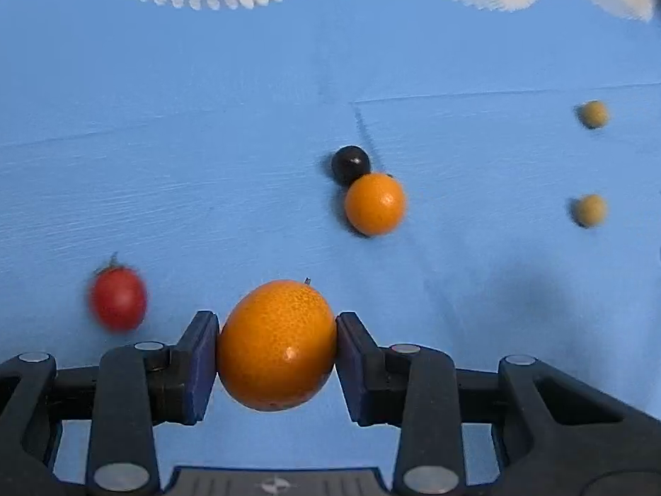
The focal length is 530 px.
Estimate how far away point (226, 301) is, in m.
0.287
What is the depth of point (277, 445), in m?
0.249
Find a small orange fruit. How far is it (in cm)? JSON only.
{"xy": [374, 198], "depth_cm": 31.4}
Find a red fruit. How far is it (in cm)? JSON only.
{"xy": [119, 300], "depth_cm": 25.5}
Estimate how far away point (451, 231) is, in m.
0.345
